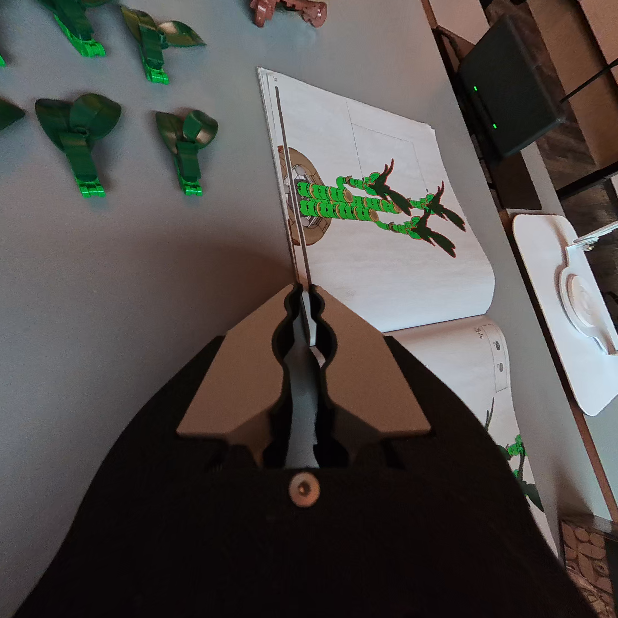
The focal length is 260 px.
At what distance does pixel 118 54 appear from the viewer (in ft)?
0.461

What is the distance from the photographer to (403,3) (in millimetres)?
302

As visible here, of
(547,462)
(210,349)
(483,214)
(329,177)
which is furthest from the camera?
(483,214)

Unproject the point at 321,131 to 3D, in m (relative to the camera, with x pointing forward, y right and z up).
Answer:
(0.194, 0.009, 0.133)

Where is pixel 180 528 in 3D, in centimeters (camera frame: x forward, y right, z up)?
(4.5, -2.2, -3.8)

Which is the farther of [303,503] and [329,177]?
[329,177]

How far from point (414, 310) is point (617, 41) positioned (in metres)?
7.219

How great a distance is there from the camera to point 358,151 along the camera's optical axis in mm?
207

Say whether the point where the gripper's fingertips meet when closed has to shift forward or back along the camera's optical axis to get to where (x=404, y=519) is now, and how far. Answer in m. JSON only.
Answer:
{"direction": "back", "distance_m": 0.107}

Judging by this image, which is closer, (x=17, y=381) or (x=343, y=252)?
(x=17, y=381)

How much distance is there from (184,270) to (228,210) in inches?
1.74

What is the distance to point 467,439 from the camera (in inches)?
2.46

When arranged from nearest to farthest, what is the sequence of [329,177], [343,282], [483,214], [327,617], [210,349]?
[327,617], [210,349], [343,282], [329,177], [483,214]

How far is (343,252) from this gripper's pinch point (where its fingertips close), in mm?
40

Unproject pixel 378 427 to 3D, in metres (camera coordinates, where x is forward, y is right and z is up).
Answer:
(0.065, 0.017, -0.030)

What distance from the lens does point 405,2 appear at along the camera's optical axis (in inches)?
11.97

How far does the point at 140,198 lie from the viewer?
129mm

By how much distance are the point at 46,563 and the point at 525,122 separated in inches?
19.12

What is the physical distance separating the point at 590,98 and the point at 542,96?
5.736 meters

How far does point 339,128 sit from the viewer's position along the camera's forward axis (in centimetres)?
20.3

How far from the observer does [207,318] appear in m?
0.130

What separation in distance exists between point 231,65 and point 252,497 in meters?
0.237

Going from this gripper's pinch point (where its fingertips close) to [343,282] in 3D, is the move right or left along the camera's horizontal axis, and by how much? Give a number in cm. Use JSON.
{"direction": "right", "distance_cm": 2.4}

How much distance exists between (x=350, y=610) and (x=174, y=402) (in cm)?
5.8

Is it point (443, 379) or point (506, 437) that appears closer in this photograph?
point (443, 379)

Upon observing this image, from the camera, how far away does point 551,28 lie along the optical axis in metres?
3.517

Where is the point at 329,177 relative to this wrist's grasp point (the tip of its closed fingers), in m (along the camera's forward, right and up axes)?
(0.033, 0.016, 0.081)
